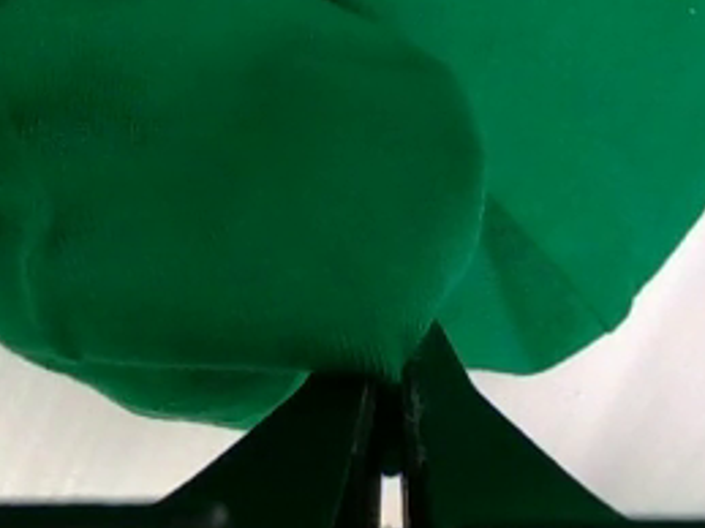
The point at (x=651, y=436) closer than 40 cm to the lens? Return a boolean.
true

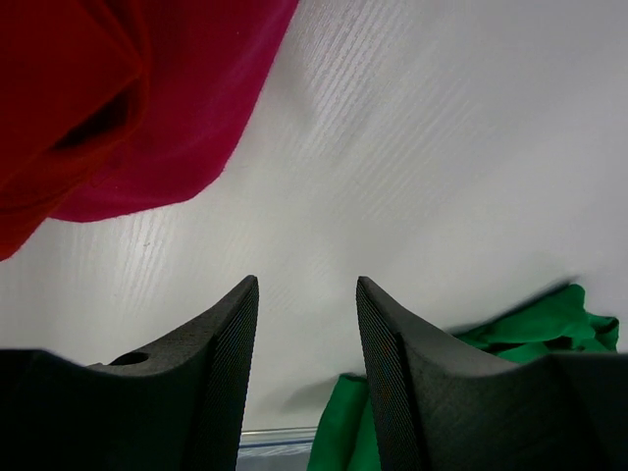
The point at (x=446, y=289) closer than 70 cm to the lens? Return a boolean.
true

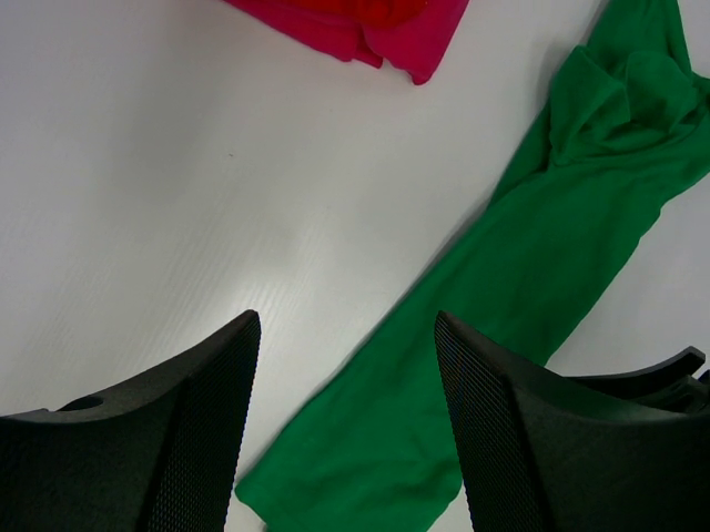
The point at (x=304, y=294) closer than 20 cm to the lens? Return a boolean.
false

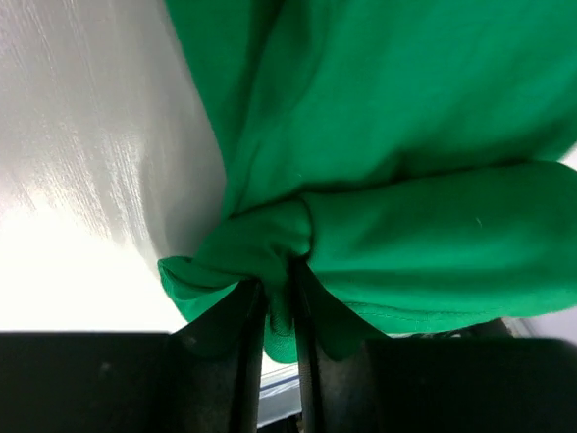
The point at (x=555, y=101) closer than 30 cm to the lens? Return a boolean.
true

